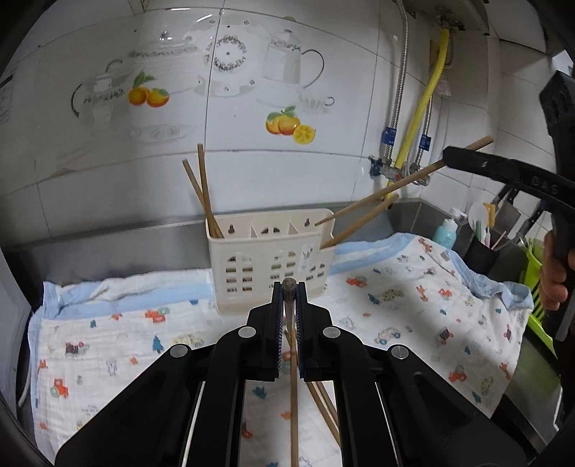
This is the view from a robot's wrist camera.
| the teal bottle at 446,230 z distance from camera | 506mm. |
| range to the long wooden chopstick at 294,406 | 206mm. |
| the cartoon-printed muslin cloth at 413,316 or pixel 460,145 nearer camera | The cartoon-printed muslin cloth at 413,316. |
| the cream slotted plastic utensil caddy at 270,262 depth (from camera) | 292mm. |
| distance from camera to pixel 297,419 | 191mm. |
| pixel 311,158 depth value | 406mm. |
| depth at pixel 401,168 | 512mm. |
| closer to camera (pixel 119,342 vs pixel 158,304) | Pixel 119,342. |
